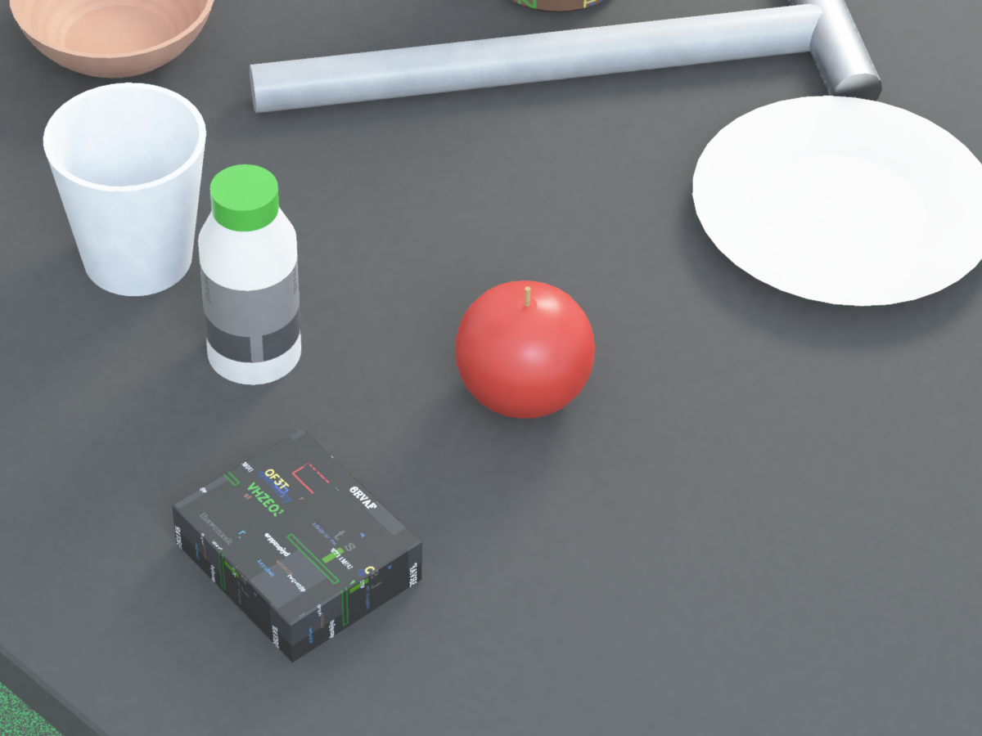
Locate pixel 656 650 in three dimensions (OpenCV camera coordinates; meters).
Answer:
(0.071, 0.121, 1.099)

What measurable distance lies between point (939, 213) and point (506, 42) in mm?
241

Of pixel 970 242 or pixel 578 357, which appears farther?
pixel 970 242

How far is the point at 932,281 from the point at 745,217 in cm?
9.9

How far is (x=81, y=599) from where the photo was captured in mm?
1111

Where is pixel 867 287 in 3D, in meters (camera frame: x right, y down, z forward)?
(0.182, -0.039, 1.236)

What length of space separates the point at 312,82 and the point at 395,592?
12.61 inches

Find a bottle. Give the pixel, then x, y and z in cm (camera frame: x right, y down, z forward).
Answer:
(250,279), at (-10.8, -4.0, 114.8)

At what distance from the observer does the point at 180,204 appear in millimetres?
1197

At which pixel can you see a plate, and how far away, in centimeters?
[842, 200], 128.8 centimeters

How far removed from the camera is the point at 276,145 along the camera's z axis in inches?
51.65

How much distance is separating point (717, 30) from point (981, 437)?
0.284m

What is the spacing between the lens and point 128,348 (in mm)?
1213

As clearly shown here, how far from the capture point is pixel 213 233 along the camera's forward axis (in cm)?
114.5

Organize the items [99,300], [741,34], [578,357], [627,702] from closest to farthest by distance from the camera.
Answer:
1. [627,702]
2. [578,357]
3. [99,300]
4. [741,34]

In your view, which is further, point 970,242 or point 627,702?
point 970,242

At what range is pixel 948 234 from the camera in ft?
4.150

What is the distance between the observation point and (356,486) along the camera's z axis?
112.2cm

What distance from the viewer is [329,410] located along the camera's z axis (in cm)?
118.9
